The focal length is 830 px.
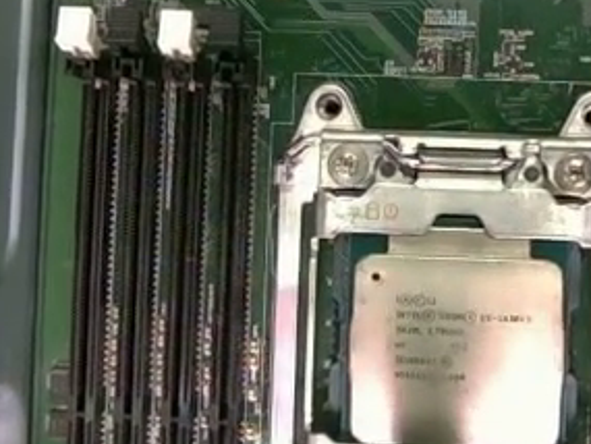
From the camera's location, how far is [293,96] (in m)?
0.176

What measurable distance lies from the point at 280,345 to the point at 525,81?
0.249 feet

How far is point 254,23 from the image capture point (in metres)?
0.176

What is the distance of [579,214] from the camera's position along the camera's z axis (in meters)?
0.162

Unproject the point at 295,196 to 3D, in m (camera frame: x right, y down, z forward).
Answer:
(0.000, -0.006, 0.174)

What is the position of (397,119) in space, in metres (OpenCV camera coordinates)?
(0.022, -0.022, 0.173)

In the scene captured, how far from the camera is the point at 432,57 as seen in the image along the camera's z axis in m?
0.171

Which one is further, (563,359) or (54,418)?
(54,418)

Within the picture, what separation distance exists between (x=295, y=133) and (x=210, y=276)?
0.035 metres

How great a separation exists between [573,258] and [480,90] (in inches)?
1.56

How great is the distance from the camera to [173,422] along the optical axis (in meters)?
0.179

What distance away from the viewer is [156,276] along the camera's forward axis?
18.0cm

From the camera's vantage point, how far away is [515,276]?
6.42 inches

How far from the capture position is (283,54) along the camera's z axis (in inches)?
6.90

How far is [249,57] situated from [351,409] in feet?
0.250
